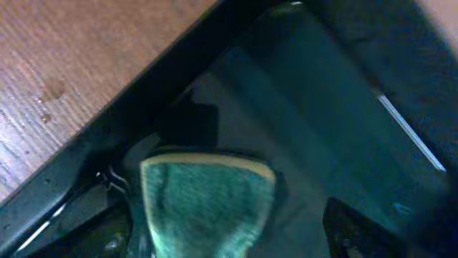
Counting only the direction the gripper points, the green sponge seen at column 207, row 204 is ahead of the jaw tips by 0.6 centimetres.
To be in line with the green sponge seen at column 207, row 204, the fingertips should slide 0.8 centimetres to the left.
